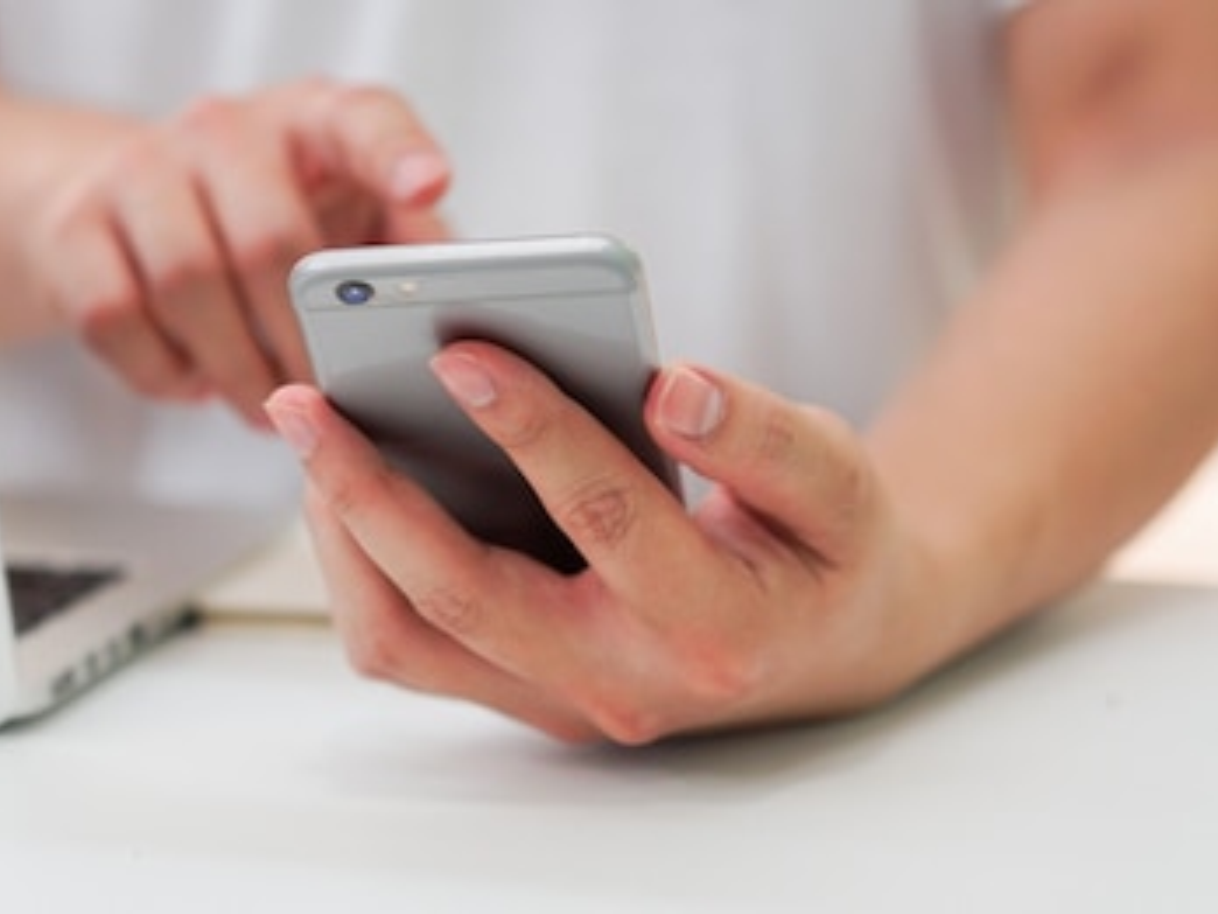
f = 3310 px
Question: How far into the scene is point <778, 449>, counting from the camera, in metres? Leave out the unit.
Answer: 0.655

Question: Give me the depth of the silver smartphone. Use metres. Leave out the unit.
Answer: 0.629

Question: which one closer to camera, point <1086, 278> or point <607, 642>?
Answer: point <607, 642>

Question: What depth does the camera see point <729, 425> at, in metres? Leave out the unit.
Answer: 0.642

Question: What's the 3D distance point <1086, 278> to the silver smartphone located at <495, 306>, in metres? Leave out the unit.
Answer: 0.296

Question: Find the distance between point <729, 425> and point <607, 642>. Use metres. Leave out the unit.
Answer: 0.073

